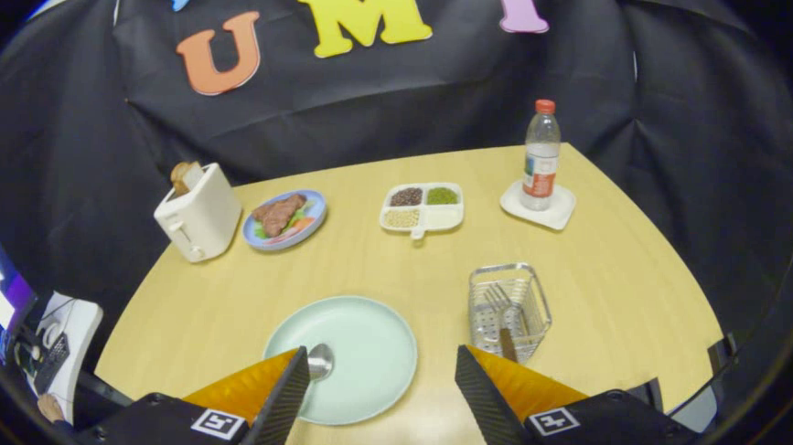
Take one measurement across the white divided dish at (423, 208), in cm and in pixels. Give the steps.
Real size ≈ 15.8 cm
Edge pixels: (380, 211), (464, 211)
Size in the image = 464 - 380 = 84 px
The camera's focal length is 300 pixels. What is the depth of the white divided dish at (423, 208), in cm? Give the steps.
Depth = focal length · real size / size in the image = 300 · 15.8 / 84 = 56.4 cm
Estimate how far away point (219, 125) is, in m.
0.806
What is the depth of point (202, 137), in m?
0.823
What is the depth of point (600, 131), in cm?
76.2
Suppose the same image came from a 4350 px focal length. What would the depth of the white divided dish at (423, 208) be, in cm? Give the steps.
Depth = focal length · real size / size in the image = 4350 · 15.8 / 84 = 818.2 cm
